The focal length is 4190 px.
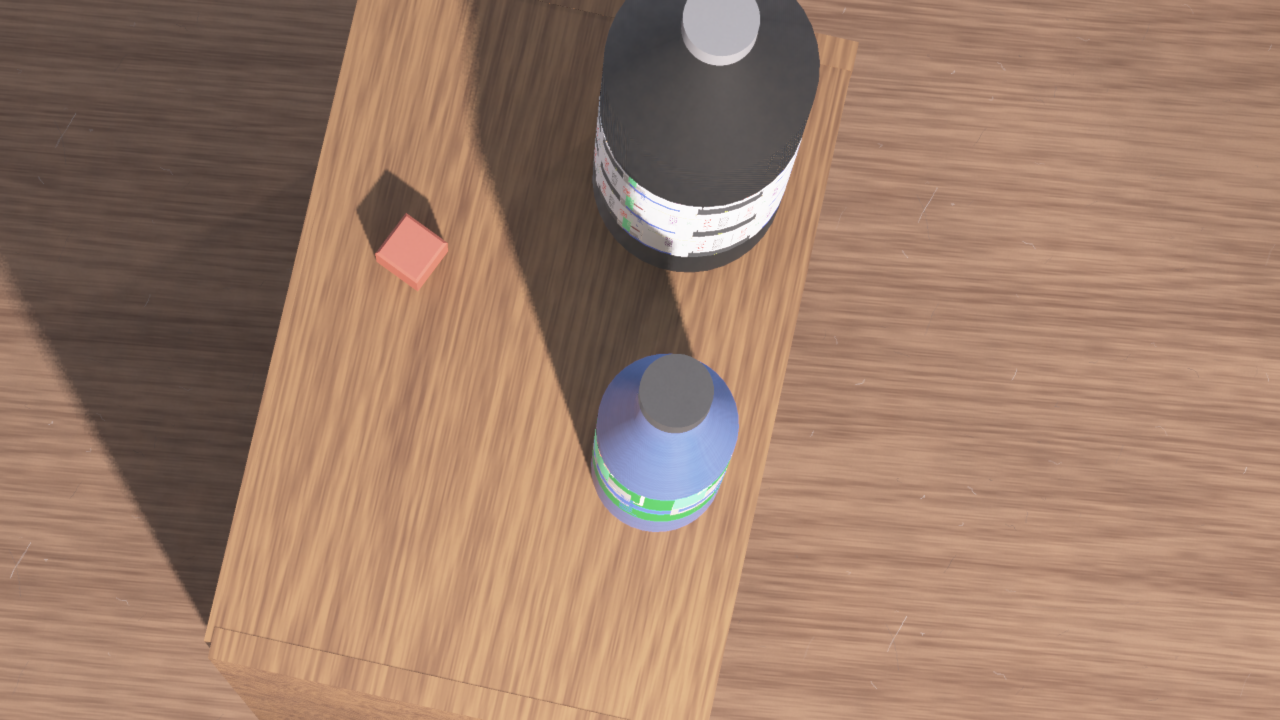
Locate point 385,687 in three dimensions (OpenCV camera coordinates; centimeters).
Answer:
(-11.5, 14.8, 188.9)

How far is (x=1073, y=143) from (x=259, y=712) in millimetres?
555

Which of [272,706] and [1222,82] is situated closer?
[272,706]

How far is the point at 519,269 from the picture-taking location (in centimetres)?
192.1

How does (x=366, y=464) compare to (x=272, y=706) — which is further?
(x=272, y=706)

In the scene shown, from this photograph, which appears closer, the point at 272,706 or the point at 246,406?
the point at 272,706

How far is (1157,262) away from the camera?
91.88 inches

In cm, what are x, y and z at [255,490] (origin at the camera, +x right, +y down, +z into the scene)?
(-17.4, 5.9, 190.1)

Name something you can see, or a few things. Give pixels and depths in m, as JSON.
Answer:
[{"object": "block", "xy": [411, 252], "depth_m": 1.897}]

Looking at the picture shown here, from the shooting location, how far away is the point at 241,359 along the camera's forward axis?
230.9 centimetres

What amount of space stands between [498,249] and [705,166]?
0.818ft

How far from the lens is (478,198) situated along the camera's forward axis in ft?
6.318

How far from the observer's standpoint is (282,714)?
2180mm

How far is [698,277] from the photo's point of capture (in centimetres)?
192.3

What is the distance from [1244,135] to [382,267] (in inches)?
24.83

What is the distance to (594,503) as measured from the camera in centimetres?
190.5

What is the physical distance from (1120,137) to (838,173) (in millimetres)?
160

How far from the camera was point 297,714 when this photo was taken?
2152 millimetres
